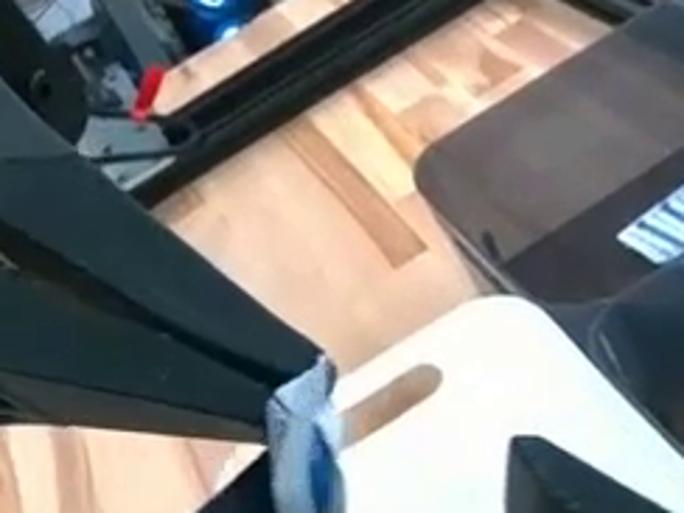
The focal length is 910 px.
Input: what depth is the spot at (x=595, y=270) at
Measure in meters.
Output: 0.436 m
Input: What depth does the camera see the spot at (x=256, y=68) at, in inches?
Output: 27.8 in
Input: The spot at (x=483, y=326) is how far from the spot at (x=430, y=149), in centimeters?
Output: 11.1 cm
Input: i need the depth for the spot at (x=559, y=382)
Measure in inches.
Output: 12.6 in
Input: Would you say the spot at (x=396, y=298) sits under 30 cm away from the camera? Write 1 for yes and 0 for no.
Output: 0
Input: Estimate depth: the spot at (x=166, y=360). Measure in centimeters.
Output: 9.5 cm
